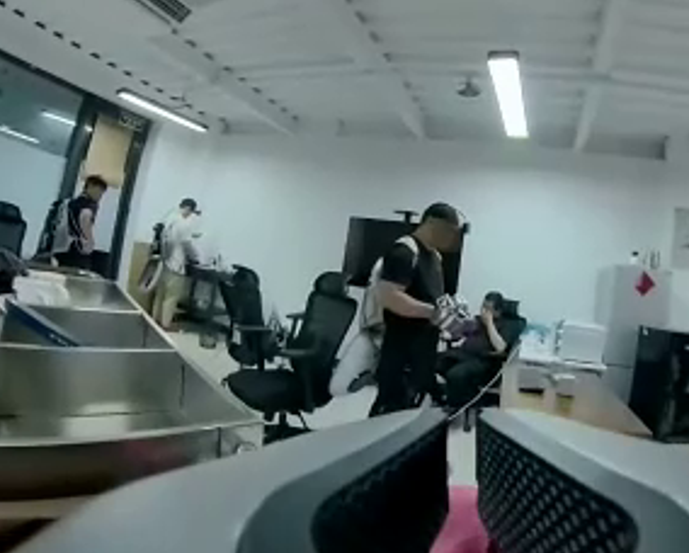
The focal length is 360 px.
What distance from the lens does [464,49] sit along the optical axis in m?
2.474

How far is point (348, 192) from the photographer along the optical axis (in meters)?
4.157

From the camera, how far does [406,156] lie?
3.906 metres

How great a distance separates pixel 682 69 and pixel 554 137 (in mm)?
1455

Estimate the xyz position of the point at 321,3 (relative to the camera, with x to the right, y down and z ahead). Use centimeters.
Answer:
(-27.0, -187.8, 222.4)

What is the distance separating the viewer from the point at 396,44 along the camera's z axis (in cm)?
266.6

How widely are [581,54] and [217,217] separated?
455.7 cm

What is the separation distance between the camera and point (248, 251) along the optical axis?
183.69 inches

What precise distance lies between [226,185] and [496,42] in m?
3.814

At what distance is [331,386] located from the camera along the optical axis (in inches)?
83.65

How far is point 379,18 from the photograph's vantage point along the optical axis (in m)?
2.404

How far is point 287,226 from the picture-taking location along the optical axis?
4462mm

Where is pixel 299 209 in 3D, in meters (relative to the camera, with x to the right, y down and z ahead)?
(-0.544, -0.776, 4.409)

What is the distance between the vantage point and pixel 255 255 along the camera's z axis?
461.3 centimetres

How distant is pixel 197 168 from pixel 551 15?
4.647 meters

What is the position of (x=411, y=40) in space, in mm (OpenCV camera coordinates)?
(445, -1897, 2563)
